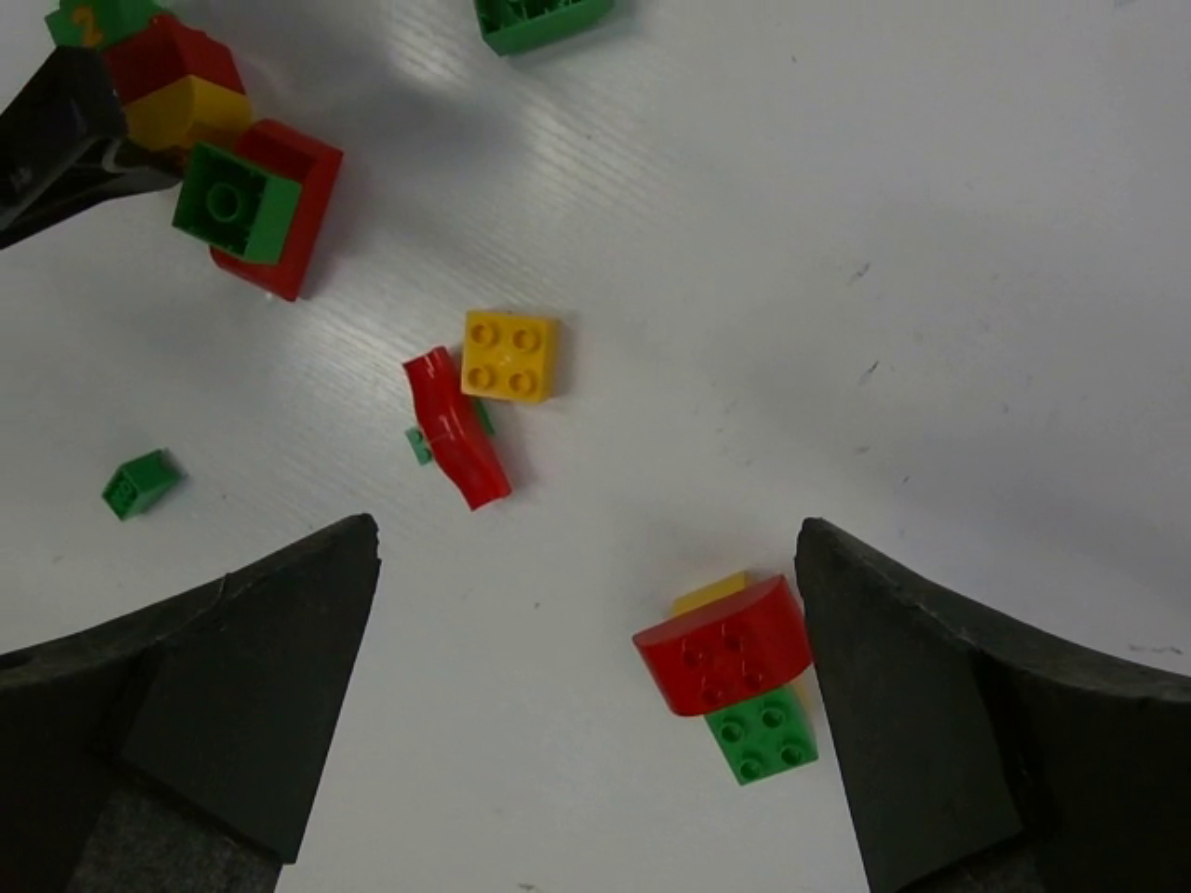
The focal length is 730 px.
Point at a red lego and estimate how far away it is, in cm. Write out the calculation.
Position in the image: (717, 655)
Endpoints: (708, 605), (747, 698)
Span in the image = sqrt((747 - 708)^2 + (698 - 605)^2) = 101 px
True span ≈ 3.5 cm
Depth = focal length * true span / span in the image = 730 * 3.5 / 101 = 25.3 cm
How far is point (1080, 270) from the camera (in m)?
0.251
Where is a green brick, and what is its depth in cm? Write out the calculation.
Position in the image: (237, 205)
Endpoints: (217, 247), (254, 163)
Span in the image = sqrt((254 - 217)^2 + (247 - 163)^2) = 92 px
True span ≈ 3.2 cm
Depth = focal length * true span / span in the image = 730 * 3.2 / 92 = 25.4 cm
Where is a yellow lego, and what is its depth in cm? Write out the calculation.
Position in the image: (510, 348)
Endpoints: (464, 352), (553, 361)
Span in the image = sqrt((553 - 464)^2 + (361 - 352)^2) = 89 px
True span ≈ 3.4 cm
Depth = focal length * true span / span in the image = 730 * 3.4 / 89 = 27.9 cm
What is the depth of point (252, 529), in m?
0.325
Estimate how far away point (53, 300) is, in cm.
31.9
